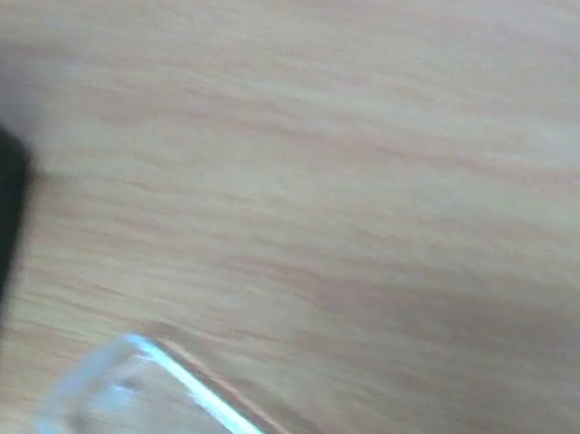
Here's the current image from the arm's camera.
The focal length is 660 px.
What depth does the camera see pixel (565,59) at (inches)? Round it. Answer in JSON.

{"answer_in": 8}

Give me the depth of pixel (433,188). [inches] Round it. Answer in JSON.

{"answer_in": 8}

Tell me if pixel (267,250) is nearer to the camera than 10 inches. Answer in JSON.

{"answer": true}

What depth does the camera see pixel (401,126) at (inches)? Round it. Answer in JSON.

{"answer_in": 8}

Say the depth of pixel (91,193). [inches] Round it. Answer in JSON.

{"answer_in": 9}

Tell me if pixel (4,275) is nearer to the camera than 5.7 inches. Answer in JSON.

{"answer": false}

Along the viewing direction, how far away is pixel (309,302) (inches)? Round it. Answer in JSON.

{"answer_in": 8}

